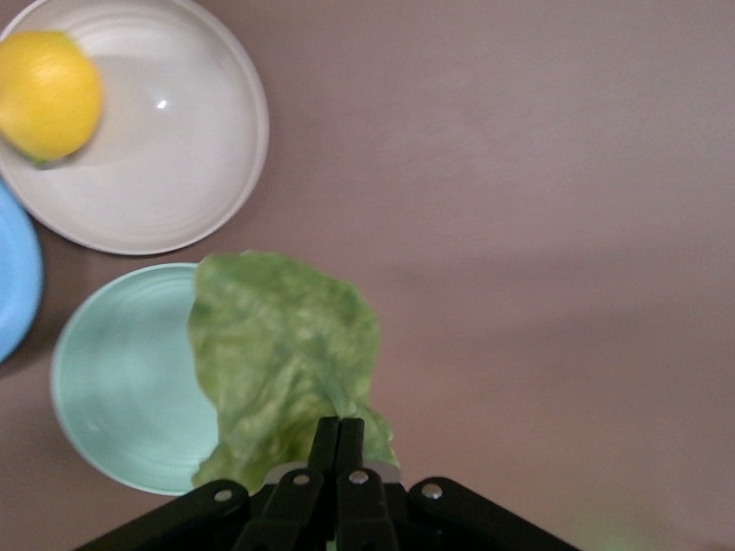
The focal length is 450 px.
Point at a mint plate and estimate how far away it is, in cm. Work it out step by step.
Location: (121, 380)
Opposite edges: (117, 278), (144, 491)
Span in the image = sqrt((144 - 117)^2 + (491 - 278)^2) = 215 px
Actual span ≈ 17.2 cm
Distance from the camera = focal length * actual span / span in the image = 450 * 17.2 / 215 = 36.0 cm
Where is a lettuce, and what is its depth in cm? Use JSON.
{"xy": [281, 357], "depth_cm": 16.0}
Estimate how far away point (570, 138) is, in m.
0.401
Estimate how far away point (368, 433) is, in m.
0.157
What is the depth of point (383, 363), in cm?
40.2
